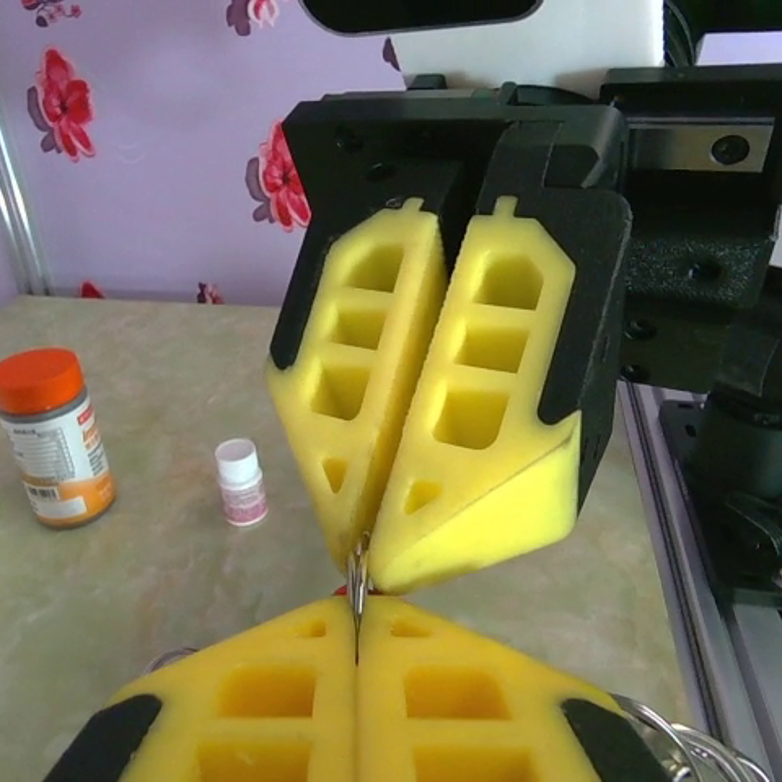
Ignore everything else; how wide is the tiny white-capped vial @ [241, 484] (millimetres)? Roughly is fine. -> 27 mm.
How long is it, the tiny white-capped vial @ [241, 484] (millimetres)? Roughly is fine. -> 58 mm.
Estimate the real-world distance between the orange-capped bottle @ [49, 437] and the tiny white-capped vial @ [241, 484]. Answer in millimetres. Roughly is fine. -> 118 mm.
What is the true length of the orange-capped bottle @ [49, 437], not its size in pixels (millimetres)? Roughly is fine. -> 117 mm.
